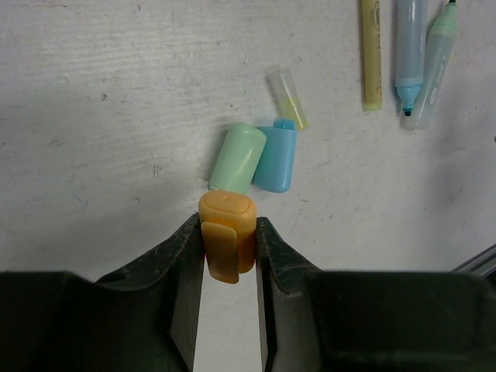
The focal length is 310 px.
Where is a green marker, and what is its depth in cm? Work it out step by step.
Pixel: (243, 145)
Edges: (219, 153), (256, 167)
Size in pixels = √((256 − 219)² + (167 − 153)²) = 40 px
Physical size ≈ 2.2 cm
Depth = focal length × physical size / size in pixels = 310 × 2.2 / 40 = 17.1 cm
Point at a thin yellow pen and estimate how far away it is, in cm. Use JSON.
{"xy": [370, 85], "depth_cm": 21.9}
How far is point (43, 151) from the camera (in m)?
0.141
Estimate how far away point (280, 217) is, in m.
0.221
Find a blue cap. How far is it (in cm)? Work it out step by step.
Pixel: (274, 168)
Edges: (272, 191), (278, 119)
Size in pixels = √((278 − 272)² + (191 − 119)²) = 72 px
Physical size ≈ 4.6 cm
Depth = focal length × physical size / size in pixels = 310 × 4.6 / 72 = 19.8 cm
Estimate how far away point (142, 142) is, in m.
0.162
